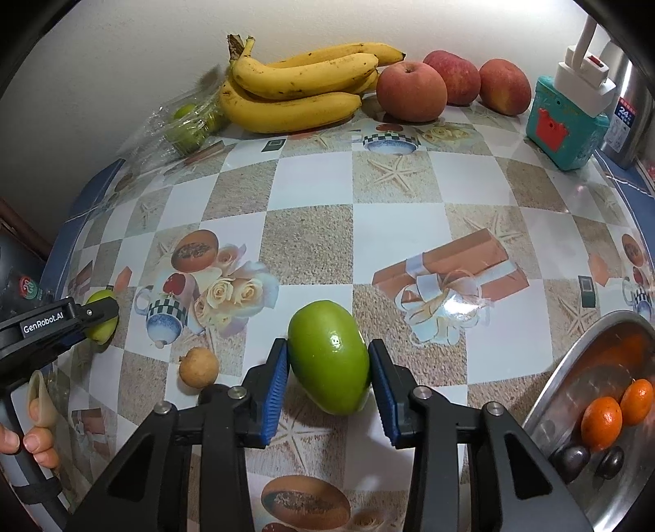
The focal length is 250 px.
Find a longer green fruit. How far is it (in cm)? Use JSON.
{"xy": [328, 362], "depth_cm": 9.8}
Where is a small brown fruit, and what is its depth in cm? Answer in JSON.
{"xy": [199, 367], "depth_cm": 12.7}
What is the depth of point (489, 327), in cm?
12.4
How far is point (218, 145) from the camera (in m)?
0.259
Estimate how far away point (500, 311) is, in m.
0.126
